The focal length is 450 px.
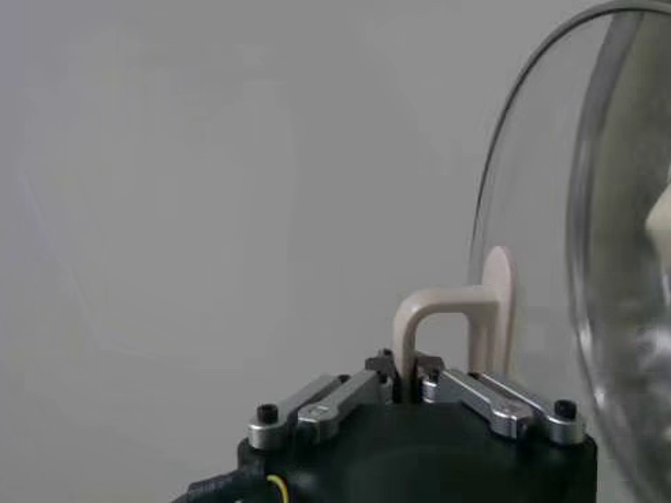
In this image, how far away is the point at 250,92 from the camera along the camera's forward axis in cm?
53.4

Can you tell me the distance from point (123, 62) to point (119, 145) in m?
0.098

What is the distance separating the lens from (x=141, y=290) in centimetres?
57.0

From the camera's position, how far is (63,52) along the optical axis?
0.570 meters

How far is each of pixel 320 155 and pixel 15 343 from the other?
1.493 ft

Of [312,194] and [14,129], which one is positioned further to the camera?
[14,129]

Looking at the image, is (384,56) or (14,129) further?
(14,129)

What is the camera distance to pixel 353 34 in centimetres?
51.1

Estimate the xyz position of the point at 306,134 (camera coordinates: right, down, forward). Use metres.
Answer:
(-0.032, -0.135, 0.525)

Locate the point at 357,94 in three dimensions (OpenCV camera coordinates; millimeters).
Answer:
(26, -178, 512)

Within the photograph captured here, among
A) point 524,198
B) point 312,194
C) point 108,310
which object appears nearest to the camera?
point 524,198

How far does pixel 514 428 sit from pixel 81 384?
591 mm

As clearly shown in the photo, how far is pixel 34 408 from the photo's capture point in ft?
1.978

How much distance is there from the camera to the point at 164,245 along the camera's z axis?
1.844 ft

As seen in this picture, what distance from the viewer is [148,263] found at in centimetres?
56.6

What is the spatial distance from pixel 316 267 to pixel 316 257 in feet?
0.037

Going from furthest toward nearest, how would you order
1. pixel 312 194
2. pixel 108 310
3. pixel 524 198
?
pixel 108 310 > pixel 312 194 > pixel 524 198

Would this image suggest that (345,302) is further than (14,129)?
No

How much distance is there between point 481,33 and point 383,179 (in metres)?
0.196

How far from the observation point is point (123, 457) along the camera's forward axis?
587 mm

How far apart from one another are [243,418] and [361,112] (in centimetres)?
39.1

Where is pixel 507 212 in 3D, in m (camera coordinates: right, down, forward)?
(0.195, -0.044, 0.492)

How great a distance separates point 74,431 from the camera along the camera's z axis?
59.6 centimetres
